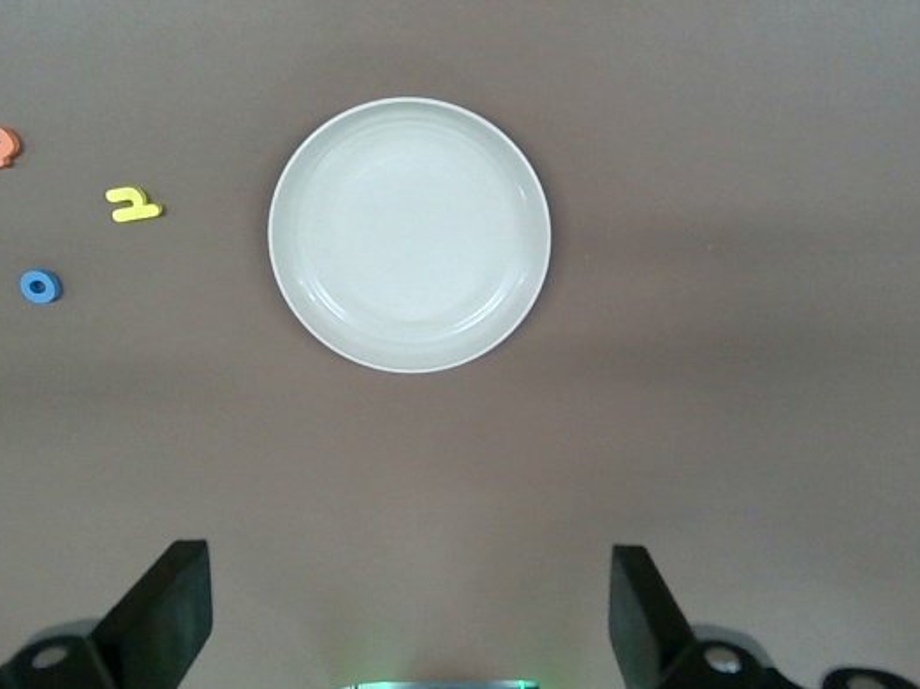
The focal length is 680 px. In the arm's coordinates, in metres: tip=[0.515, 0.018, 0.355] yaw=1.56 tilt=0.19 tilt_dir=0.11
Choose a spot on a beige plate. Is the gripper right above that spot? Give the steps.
Beige plate: pixel (410, 232)
Spot straight below the gripper: (429, 249)
Error right in the picture ~ -0.014 m
Error up in the picture ~ 0.013 m
Picture right, in the arm's axes = (cos(yaw), sin(yaw)) = (cos(1.56), sin(1.56)) = (0.011, 1.000)
Picture up, in the arm's axes = (-sin(yaw), cos(yaw)) = (-1.000, 0.011)
Move = error right * picture right + error up * picture up = -0.014 * (0.011, 1.000) + 0.013 * (-1.000, 0.011) = (-0.013, -0.014) m
Target = tip + move = (0.515, 0.018) + (-0.013, -0.014) = (0.502, 0.004) m
Distance to move = sqrt((-0.013)**2 + (-0.014)**2) = 0.019 m
Lined up (within 0.02 m)? 0.019 < 0.02, so yes
